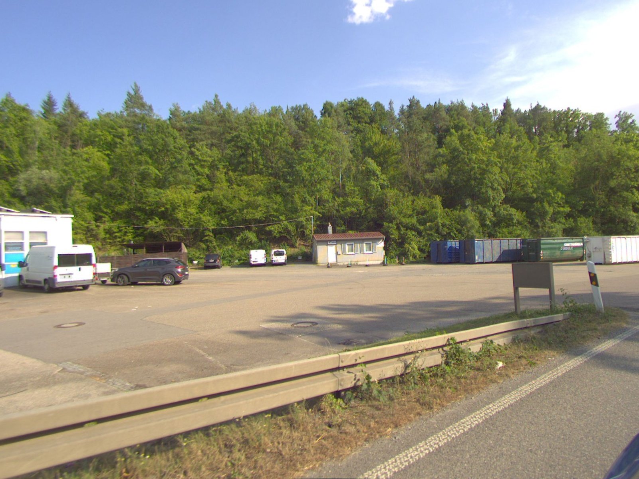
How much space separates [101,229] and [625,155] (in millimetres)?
74139

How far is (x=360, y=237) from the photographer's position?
48.2 meters

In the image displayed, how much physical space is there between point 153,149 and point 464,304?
5472 centimetres

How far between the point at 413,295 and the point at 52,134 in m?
61.3

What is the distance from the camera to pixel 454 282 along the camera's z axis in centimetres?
2080

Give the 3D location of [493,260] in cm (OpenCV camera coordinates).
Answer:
(1931, 231, 4350)

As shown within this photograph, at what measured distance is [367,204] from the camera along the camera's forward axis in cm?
5605

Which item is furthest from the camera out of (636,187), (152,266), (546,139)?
(546,139)

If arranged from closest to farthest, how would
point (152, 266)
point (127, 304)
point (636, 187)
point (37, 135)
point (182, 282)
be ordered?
point (127, 304) → point (152, 266) → point (182, 282) → point (37, 135) → point (636, 187)

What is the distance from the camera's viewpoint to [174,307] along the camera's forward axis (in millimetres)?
14533

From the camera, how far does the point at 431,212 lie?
52.1 metres

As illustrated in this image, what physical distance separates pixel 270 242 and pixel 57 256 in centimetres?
3645

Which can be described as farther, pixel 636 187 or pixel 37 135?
pixel 636 187

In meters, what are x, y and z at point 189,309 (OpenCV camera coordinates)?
(-4.57, 2.36, 14.17)

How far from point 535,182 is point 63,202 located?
65039 mm

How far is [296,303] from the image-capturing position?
15.0m

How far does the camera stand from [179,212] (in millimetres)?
52267

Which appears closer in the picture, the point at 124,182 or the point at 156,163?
the point at 124,182

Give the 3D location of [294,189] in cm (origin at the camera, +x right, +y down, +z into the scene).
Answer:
(-379, -738, 6105)

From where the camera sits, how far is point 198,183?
59261mm

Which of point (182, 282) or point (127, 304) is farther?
point (182, 282)

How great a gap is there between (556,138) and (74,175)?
262 feet

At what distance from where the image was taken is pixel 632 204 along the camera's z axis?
5757 centimetres
